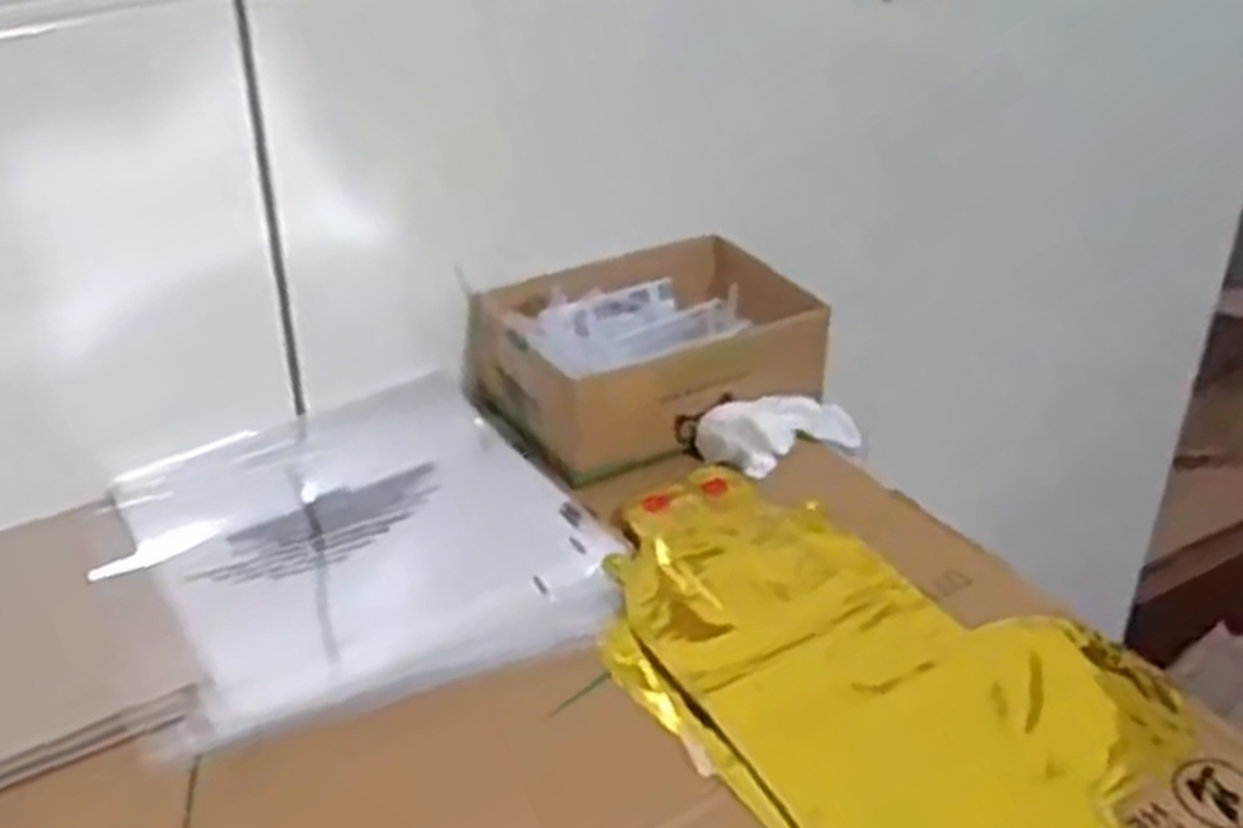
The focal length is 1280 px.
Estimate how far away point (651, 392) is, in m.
0.748
